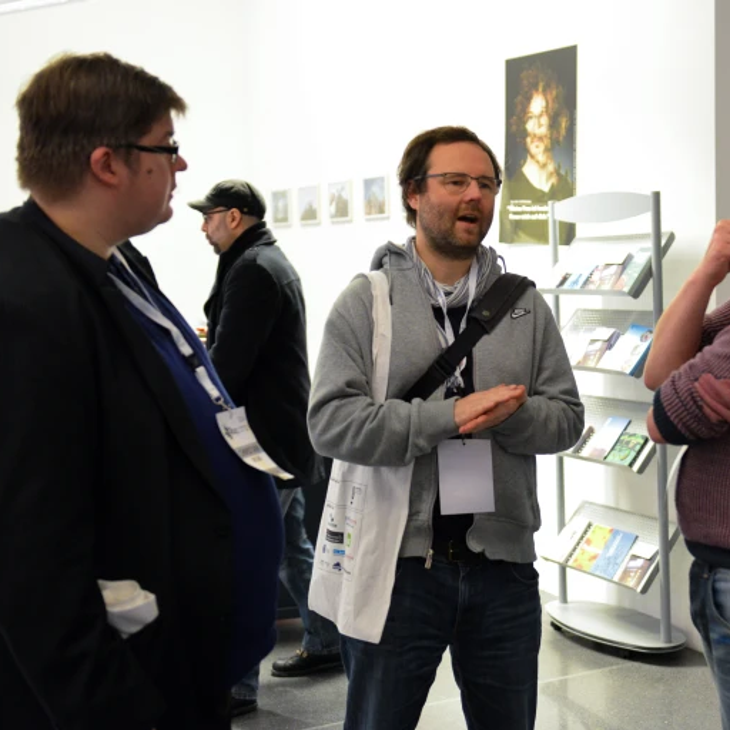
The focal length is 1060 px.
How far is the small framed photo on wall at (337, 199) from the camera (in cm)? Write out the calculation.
Endpoints: (339, 181), (340, 222)
Actual span ≈ 29.0 cm
Apparent span = √((340 − 339)² + (222 − 181)²) = 41 px
Distance from the camera = focal length × actual span ÷ apparent span = 1060 × 29.0 ÷ 41 = 749.8 cm
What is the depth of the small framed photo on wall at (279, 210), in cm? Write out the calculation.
Endpoints: (280, 189), (281, 227)
Actual span ≈ 30.3 cm
Apparent span = √((281 − 280)² + (227 − 189)²) = 38 px
Distance from the camera = focal length × actual span ÷ apparent span = 1060 × 30.3 ÷ 38 = 845.2 cm
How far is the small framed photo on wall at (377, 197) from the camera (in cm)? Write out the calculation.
Endpoints: (375, 176), (376, 218)
Actual span ≈ 27.7 cm
Apparent span = √((376 − 375)² + (218 − 176)²) = 42 px
Distance from the camera = focal length × actual span ÷ apparent span = 1060 × 27.7 ÷ 42 = 699.1 cm
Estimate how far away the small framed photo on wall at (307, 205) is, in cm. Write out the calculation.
Endpoints: (308, 185), (310, 224)
Actual span ≈ 29.9 cm
Apparent span = √((310 − 308)² + (224 − 185)²) = 39 px
Distance from the camera = focal length × actual span ÷ apparent span = 1060 × 29.9 ÷ 39 = 812.7 cm
